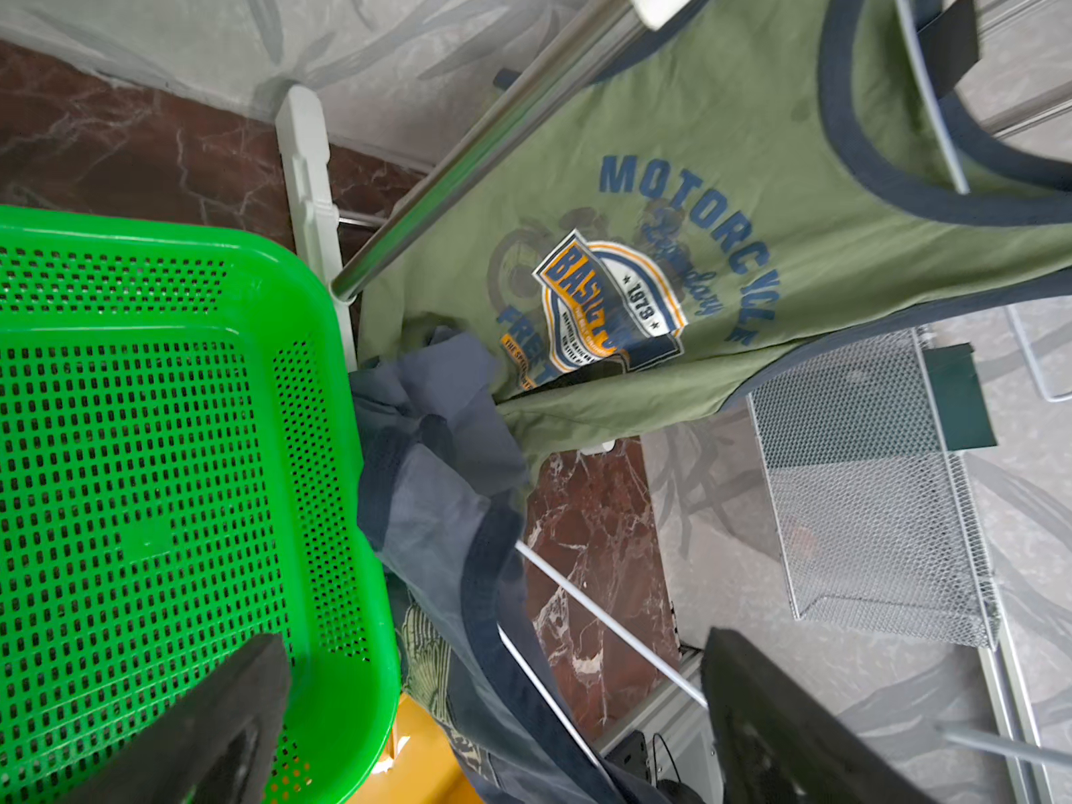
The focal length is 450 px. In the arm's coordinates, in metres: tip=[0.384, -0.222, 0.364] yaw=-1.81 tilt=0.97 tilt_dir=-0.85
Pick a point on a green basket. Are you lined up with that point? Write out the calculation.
Green basket: pixel (110, 461)
Spot straight below the gripper: (209, 570)
Gap right in the picture ≈ -0.073 m
Gap up in the picture ≈ 0.073 m
Picture right, in the arm's axes = (cos(yaw), sin(yaw)) = (cos(-1.81), sin(-1.81)) = (-0.237, -0.972)
Picture up, in the arm's axes = (-sin(yaw), cos(yaw)) = (0.972, -0.237)
Move = gap right · picture right + gap up · picture up = -0.073 · (-0.237, -0.972) + 0.073 · (0.972, -0.237) = (0.088, 0.054) m
New position = tip + move = (0.384, -0.222) + (0.088, 0.054) = (0.472, -0.168) m
Length of the move = √(0.088² + 0.054²) = 0.103 m
Lined up (within 0.02 m)? 0.103 ≥ 0.02, so no
